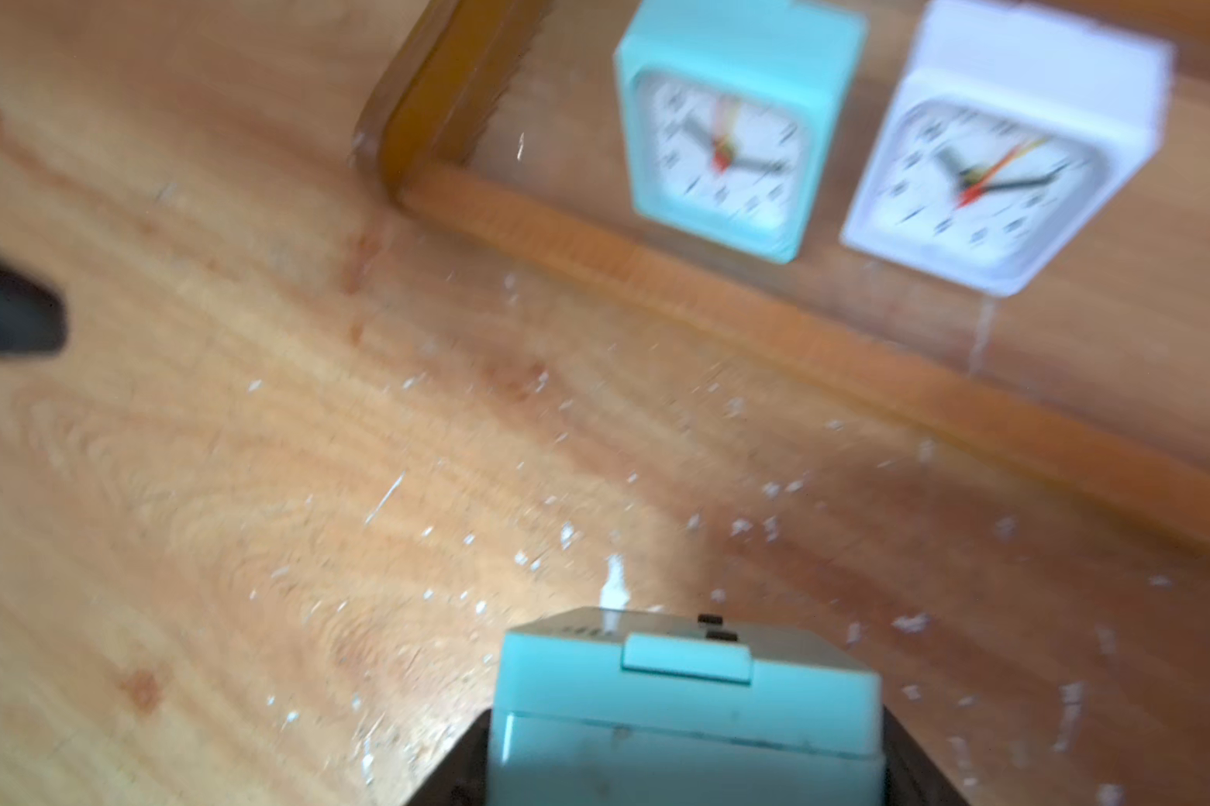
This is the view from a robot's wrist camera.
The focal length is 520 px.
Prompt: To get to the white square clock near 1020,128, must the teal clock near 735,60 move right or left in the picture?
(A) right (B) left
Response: (A)

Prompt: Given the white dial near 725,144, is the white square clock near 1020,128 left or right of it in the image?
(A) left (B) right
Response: (B)

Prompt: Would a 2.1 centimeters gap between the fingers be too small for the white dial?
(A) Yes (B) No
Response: (A)

